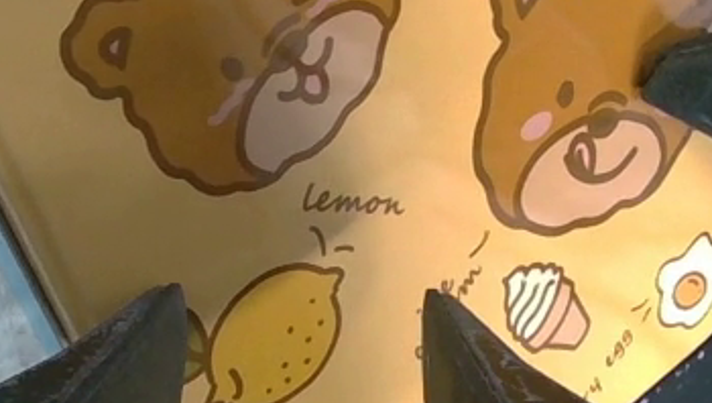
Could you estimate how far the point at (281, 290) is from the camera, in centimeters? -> 16.5 centimeters
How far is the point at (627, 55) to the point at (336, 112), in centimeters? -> 8.2 centimeters
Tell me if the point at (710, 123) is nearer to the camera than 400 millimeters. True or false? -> true
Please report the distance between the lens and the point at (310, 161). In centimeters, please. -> 16.1 centimeters
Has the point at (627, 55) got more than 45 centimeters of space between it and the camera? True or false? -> false
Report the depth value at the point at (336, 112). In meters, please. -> 0.161 meters
